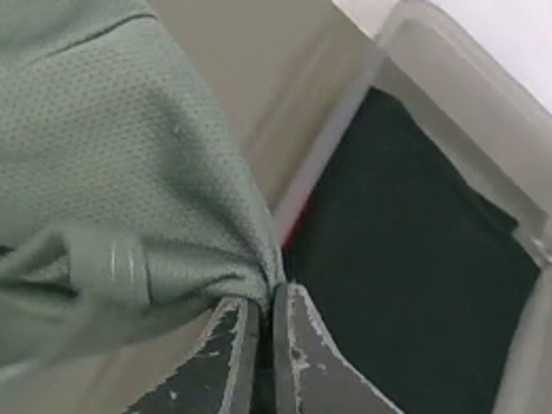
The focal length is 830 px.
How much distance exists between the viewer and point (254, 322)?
0.12 meters

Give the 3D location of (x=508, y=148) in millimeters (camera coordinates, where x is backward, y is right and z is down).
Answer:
(-726, 205, -51)

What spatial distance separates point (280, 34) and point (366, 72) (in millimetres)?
112

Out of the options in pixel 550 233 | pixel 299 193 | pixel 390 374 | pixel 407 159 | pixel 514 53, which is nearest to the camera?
pixel 299 193

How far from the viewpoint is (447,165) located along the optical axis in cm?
64.3

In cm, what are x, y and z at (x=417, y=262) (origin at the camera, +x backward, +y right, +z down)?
(-59.6, 10.2, 4.0)

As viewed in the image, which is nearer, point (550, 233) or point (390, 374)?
point (390, 374)

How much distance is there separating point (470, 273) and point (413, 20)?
19.8 cm

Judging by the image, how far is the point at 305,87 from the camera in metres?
0.65

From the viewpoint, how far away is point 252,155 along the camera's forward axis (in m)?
0.60

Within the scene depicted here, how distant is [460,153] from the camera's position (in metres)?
0.71

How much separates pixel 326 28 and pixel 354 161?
0.562ft

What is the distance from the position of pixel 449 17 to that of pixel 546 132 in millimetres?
137

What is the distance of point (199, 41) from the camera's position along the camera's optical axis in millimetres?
608

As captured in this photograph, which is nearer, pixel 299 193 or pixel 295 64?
pixel 299 193

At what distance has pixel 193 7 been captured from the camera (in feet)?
2.02

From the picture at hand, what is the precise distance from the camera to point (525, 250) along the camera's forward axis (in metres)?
0.69

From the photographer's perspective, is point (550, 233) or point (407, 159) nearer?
point (407, 159)

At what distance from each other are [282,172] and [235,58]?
0.308ft

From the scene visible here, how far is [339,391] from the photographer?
0.10 meters

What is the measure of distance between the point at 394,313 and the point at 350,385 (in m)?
0.48

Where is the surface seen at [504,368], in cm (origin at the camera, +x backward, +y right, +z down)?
(-63.9, 17.7, 12.5)

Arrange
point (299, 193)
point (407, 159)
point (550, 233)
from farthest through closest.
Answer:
point (550, 233) → point (407, 159) → point (299, 193)
